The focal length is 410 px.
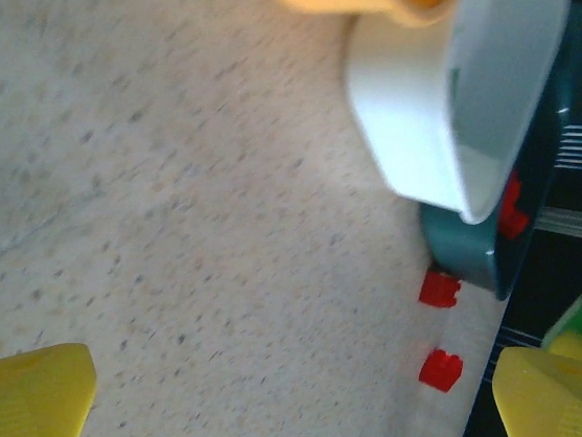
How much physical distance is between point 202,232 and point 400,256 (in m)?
0.216

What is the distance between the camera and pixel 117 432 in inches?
6.42

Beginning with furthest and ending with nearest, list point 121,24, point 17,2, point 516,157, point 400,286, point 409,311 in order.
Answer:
point 409,311, point 400,286, point 516,157, point 121,24, point 17,2

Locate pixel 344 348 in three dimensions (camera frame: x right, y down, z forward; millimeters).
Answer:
(39, 96, 301)

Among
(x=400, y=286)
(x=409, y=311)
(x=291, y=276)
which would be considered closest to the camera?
(x=291, y=276)

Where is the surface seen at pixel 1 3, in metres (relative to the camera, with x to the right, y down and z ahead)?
(-0.078, -0.058, 0.107)

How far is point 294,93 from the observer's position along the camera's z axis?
20.3 cm

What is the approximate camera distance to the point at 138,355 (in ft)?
0.536

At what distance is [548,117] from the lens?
45.4 cm

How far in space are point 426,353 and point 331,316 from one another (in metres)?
0.237

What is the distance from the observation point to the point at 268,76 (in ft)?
0.614

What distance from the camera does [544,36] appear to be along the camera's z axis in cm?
34.0

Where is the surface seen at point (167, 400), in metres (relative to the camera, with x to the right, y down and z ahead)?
(-0.055, 0.082, 0.180)

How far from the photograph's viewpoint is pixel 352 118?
24.7cm

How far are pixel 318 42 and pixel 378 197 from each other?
12.3cm

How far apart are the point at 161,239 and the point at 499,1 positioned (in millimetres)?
361

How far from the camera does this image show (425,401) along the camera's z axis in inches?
19.38

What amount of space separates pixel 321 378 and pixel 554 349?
0.144 meters

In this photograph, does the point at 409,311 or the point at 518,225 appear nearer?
the point at 409,311

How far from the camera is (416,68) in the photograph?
0.188 metres

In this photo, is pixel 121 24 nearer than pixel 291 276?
Yes

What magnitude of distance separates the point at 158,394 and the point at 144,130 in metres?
0.113

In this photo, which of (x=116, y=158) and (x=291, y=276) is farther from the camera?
(x=291, y=276)
